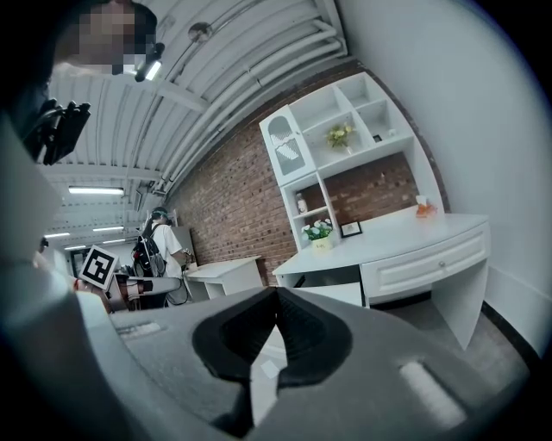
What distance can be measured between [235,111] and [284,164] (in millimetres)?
1263

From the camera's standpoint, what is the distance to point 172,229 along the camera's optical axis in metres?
1.920

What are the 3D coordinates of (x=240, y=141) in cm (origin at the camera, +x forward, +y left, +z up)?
(154.1, 49.5, 106.6)

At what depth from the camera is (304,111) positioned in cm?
92.9

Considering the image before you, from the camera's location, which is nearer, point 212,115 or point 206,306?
point 206,306

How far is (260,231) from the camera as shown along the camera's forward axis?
1457 mm

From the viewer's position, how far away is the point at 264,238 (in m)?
1.434

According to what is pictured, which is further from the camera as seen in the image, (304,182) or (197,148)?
(197,148)

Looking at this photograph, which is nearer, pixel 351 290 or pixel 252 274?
pixel 351 290

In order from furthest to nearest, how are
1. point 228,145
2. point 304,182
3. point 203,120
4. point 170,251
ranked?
1. point 228,145
2. point 203,120
3. point 170,251
4. point 304,182

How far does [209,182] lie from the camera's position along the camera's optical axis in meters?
1.874

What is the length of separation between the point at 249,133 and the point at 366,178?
144.2cm

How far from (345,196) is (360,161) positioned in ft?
1.031

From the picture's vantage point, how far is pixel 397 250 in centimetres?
36.8

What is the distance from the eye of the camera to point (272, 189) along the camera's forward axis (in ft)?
4.430

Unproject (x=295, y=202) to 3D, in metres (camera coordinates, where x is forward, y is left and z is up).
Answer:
(1.069, -0.149, 0.157)

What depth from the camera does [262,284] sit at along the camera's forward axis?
1.350 m

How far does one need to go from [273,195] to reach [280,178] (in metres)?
0.414

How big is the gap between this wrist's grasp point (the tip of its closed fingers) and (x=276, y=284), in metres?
1.451

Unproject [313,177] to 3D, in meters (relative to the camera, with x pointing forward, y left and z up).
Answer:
(0.894, -0.259, 0.316)

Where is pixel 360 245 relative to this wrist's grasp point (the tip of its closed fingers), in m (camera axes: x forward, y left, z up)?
(0.490, -0.428, -0.070)

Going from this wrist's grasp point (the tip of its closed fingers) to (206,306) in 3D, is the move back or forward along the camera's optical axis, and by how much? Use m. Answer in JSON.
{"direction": "back", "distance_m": 0.042}

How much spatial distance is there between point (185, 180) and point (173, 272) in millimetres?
2039

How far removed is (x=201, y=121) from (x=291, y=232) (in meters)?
1.767

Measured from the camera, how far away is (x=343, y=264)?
45.2 centimetres

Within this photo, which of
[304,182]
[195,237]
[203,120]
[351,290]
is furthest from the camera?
[195,237]

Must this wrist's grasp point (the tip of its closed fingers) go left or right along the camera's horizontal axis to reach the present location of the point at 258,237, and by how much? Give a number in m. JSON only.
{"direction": "left", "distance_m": 0.212}
